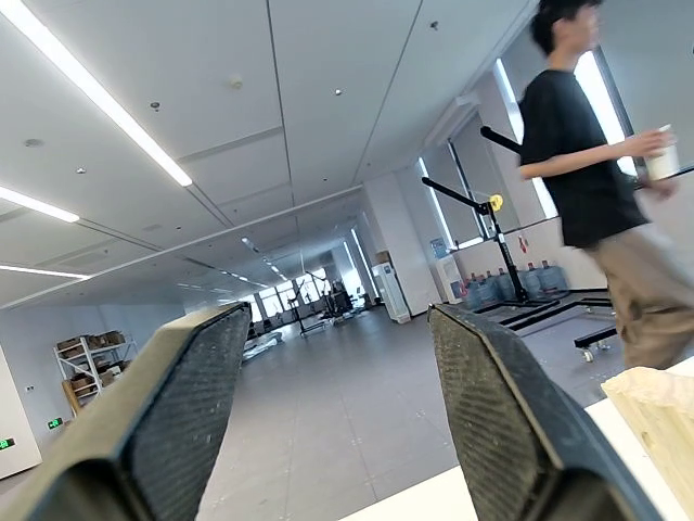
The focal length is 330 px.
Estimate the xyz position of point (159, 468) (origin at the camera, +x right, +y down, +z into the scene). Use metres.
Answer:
(-0.032, 0.031, 0.056)

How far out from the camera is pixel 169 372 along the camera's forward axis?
60mm

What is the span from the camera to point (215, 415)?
0.252 ft

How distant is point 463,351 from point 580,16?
1.645 meters

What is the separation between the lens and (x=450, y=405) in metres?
0.086

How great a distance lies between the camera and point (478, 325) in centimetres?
7.3

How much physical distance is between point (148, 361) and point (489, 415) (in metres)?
0.066

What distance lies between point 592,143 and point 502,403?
149.7cm

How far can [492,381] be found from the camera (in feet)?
0.208

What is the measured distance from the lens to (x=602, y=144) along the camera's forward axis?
3.837 ft

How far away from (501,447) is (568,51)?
1649 mm

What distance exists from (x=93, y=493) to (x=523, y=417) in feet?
0.221

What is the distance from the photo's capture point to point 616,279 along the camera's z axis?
1.224 meters

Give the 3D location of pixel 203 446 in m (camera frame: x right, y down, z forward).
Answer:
(-0.031, 0.035, 0.071)

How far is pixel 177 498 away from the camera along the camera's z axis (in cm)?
6.0

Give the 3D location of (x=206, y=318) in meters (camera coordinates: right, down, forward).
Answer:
(-0.032, 0.008, 0.076)

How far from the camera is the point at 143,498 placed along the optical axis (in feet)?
0.171
